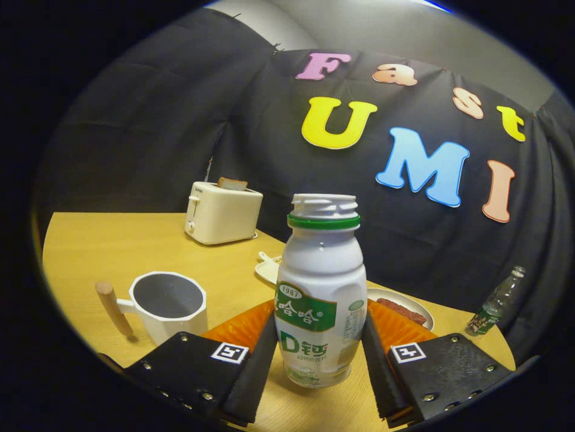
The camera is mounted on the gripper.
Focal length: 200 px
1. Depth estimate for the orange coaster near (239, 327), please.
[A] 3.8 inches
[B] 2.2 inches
[A] 3.8 inches
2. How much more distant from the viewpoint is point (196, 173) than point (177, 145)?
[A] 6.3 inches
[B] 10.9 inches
[A] 6.3 inches
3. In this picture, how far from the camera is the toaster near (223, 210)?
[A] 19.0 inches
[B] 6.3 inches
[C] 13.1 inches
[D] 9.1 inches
[A] 19.0 inches
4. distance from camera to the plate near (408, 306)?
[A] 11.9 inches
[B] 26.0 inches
[A] 11.9 inches
